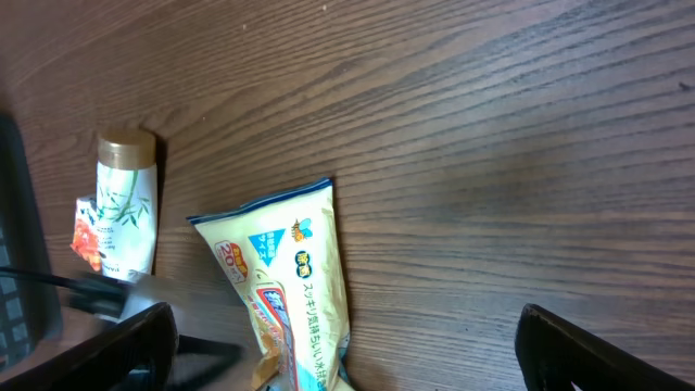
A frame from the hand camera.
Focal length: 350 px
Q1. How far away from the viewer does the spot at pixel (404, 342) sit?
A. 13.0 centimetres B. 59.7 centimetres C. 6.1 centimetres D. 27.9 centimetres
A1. D

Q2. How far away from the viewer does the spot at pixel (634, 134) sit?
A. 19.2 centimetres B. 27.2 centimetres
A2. A

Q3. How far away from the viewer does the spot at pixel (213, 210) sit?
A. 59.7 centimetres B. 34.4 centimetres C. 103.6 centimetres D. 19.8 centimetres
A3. B

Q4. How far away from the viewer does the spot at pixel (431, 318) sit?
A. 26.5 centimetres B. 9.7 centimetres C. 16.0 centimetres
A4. A

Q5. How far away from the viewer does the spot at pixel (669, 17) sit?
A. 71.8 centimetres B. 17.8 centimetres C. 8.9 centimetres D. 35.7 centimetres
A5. B

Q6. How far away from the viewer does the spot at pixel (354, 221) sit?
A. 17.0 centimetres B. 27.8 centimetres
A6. B

